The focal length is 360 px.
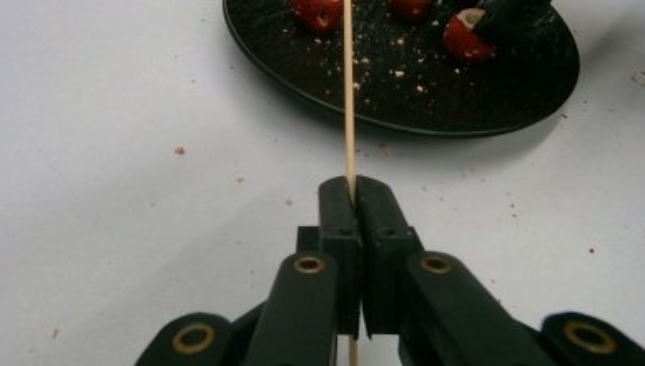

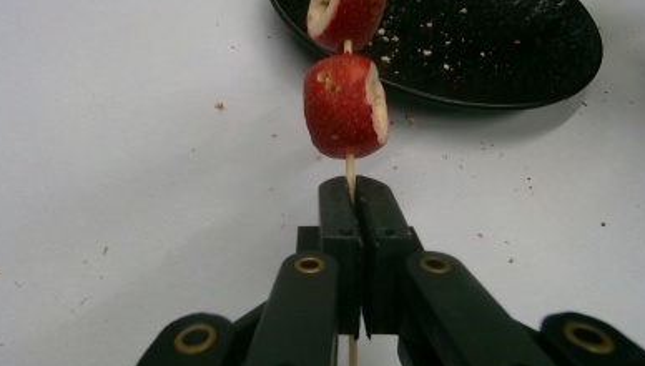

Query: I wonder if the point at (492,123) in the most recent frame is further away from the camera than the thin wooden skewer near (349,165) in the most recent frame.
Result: yes
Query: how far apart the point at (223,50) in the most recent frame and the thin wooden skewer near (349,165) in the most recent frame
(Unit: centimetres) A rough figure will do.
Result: Just about 14 cm.
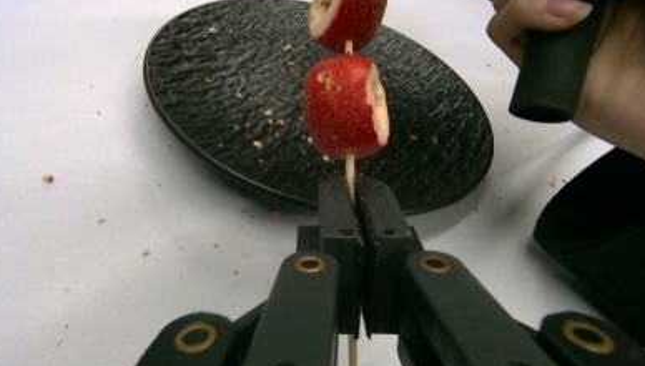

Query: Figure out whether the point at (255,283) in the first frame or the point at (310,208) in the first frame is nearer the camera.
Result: The point at (255,283) in the first frame is closest.
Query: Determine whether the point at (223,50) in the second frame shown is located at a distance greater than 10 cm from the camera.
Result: yes
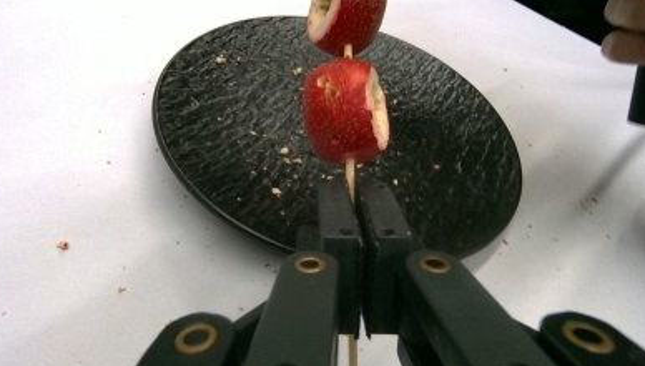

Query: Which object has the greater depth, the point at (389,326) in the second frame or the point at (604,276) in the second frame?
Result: I think the point at (604,276) in the second frame.
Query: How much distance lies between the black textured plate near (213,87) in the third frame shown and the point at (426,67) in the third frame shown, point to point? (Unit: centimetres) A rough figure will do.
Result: 16 cm or so.
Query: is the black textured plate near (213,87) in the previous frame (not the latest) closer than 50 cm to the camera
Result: yes
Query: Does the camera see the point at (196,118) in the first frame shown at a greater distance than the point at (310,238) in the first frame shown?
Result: yes
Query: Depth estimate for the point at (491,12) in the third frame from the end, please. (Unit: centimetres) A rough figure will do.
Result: Around 25 cm.
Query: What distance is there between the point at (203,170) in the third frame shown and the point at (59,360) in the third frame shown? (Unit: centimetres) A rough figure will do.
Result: approx 9 cm
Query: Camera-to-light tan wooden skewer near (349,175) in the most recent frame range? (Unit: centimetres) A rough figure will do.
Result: 10 cm, roughly.
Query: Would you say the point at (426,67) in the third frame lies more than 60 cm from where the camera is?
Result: no
